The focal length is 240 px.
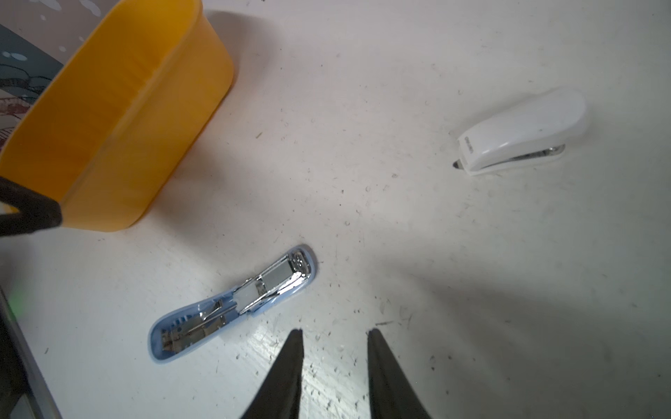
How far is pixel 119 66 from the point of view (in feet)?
0.93

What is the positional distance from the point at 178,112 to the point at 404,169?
8.35 inches

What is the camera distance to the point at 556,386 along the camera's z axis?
118 mm

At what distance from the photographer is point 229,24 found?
30.3 centimetres

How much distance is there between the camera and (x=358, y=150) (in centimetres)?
19.2

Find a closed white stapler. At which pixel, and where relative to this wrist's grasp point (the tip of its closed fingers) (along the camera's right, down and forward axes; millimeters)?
[522,134], offset (103, -87, 34)

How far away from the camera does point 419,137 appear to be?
0.18 meters

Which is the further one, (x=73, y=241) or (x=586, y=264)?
(x=73, y=241)

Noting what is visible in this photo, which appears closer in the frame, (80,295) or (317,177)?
(317,177)

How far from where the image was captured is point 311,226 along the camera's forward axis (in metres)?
0.18

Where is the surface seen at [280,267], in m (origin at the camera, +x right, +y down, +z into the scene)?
(-0.040, 0.042, 0.173)

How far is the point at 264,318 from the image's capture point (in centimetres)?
17.4

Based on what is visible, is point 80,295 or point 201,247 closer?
point 201,247

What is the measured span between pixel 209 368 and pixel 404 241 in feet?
0.55

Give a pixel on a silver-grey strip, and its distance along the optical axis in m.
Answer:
[279,278], 0.172 m

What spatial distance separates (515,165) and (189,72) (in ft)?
0.89

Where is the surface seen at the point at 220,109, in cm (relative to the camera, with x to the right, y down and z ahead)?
(-12.6, -9.9, 25.9)

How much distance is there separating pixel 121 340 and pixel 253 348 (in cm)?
13.5

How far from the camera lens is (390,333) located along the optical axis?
0.481ft
